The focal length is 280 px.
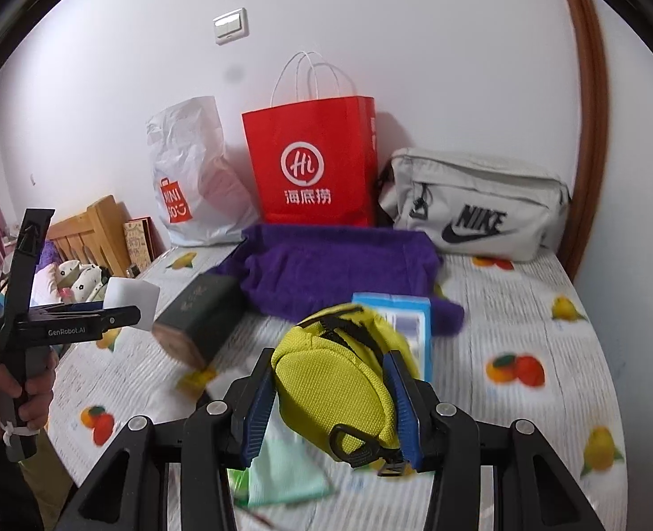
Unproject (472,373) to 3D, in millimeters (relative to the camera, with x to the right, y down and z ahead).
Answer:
(166, 120, 263)

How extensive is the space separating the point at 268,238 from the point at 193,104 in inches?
12.56

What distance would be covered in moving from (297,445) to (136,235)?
38.08 inches

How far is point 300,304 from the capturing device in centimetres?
34.6

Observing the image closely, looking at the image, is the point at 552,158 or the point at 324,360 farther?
the point at 552,158

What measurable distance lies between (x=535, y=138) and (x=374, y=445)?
64.3cm

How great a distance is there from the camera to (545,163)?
0.43 meters

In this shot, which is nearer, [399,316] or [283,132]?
[399,316]

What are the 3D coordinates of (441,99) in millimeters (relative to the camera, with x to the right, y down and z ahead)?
(230, -342, 450)

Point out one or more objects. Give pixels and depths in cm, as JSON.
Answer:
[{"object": "yellow pouch", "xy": [335, 384], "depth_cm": 9.4}]

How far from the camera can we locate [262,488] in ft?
0.54

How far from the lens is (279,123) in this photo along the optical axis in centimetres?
45.0

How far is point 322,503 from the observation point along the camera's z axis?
0.555ft

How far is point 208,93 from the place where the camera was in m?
0.56

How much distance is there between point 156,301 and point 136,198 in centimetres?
81.5

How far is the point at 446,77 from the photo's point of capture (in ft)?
1.38

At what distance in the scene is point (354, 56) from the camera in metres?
0.45
